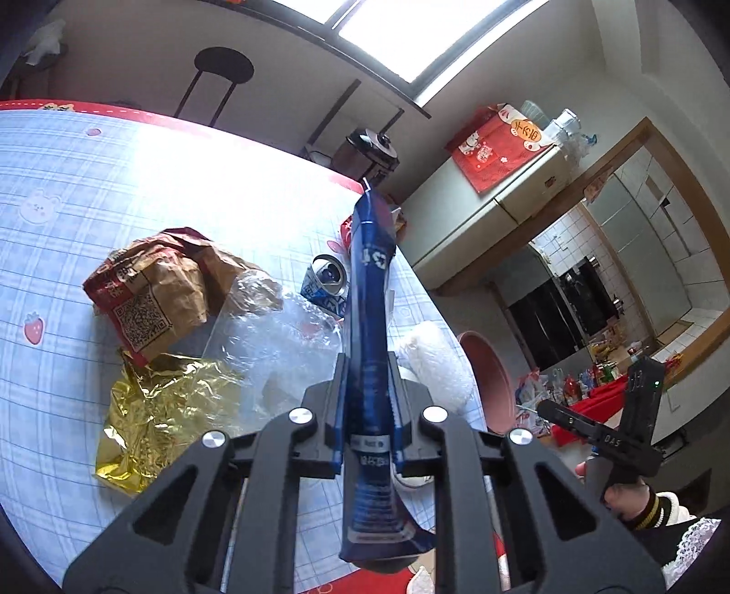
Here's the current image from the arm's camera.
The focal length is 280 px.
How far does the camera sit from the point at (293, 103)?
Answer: 1081 mm
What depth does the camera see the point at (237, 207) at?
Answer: 340 mm
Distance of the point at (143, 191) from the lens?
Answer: 247 mm
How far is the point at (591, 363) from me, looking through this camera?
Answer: 2275 mm
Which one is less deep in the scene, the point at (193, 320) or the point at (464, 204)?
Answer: The point at (193, 320)
